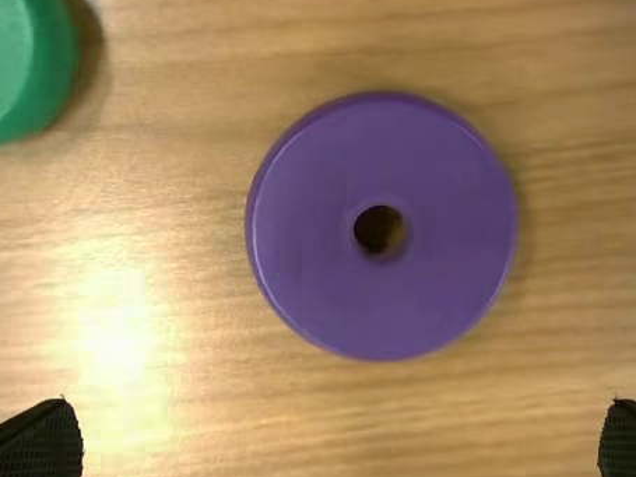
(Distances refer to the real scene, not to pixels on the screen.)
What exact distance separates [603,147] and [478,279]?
0.059 m

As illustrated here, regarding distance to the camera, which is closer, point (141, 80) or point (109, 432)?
point (141, 80)

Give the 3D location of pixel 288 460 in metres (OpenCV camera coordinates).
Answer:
(-0.010, 0.076, 0.186)

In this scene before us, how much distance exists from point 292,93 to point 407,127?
0.040 metres

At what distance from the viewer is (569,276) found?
0.170 m

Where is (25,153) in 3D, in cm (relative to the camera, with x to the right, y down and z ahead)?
(-9.1, -2.7, 17.1)

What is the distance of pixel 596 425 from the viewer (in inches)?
7.02

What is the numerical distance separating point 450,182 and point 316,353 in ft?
0.235

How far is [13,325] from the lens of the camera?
182 mm

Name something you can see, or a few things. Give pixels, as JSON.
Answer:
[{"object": "purple ring", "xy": [336, 227]}]

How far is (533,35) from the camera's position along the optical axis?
0.517ft

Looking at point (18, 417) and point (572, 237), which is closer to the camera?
point (18, 417)

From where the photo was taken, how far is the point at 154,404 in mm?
184

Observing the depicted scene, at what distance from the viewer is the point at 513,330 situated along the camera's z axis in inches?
6.85

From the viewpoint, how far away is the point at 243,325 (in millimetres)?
178

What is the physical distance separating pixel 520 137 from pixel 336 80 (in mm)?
59

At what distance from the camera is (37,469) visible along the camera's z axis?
85 mm

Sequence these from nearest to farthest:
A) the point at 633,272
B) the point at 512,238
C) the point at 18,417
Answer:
the point at 18,417 < the point at 512,238 < the point at 633,272
